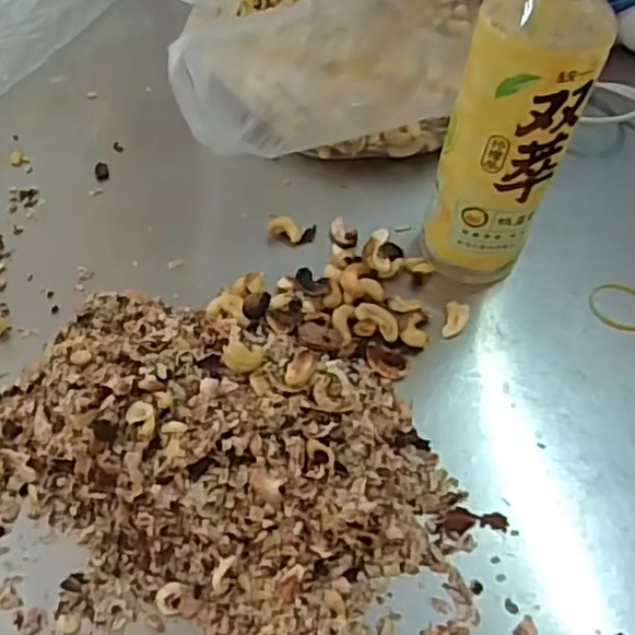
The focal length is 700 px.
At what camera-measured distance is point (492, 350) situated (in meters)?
0.440

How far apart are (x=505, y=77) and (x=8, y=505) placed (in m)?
0.325

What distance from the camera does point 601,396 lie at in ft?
1.375

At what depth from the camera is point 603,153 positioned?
21.52 inches

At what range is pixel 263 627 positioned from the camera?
0.330 m

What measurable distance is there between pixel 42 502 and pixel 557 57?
0.330 m

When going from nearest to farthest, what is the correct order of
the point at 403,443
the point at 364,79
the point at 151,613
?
the point at 151,613 → the point at 403,443 → the point at 364,79

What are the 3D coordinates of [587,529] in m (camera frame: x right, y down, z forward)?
(0.131, 0.103, 0.375)

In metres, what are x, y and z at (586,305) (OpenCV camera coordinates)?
(0.164, -0.009, 0.457)

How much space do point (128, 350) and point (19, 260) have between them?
0.118m

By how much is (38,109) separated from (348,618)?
435mm

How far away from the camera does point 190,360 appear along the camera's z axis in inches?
15.25

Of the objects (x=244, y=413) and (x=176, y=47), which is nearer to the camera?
(x=244, y=413)

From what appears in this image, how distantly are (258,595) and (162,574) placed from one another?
0.152 feet

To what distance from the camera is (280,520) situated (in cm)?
34.9

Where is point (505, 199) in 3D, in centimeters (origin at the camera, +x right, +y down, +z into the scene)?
(10.2, -6.5, 39.4)

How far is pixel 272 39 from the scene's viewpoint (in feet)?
1.778

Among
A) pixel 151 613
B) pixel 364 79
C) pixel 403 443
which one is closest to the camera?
pixel 151 613

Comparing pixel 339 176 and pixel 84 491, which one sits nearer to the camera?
pixel 84 491

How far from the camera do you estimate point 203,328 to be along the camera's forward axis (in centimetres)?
40.9

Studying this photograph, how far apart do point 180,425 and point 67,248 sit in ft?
0.545

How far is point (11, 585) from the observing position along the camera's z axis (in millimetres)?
335
